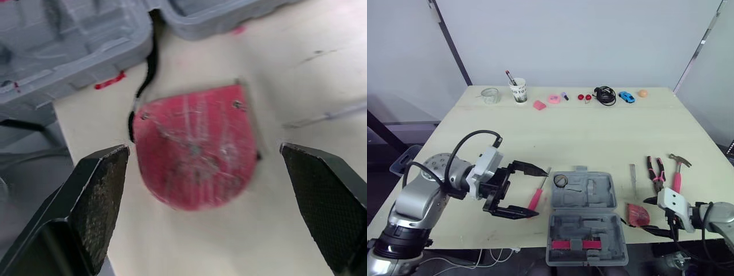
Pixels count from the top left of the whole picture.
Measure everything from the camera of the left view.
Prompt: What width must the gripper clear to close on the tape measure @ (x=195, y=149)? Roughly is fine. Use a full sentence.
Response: Width-wise, the tape measure @ (x=195, y=149) comes in at 2 inches.

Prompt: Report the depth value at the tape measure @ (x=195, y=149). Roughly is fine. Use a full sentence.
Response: Looking through the camera, the tape measure @ (x=195, y=149) is about 4 inches away.

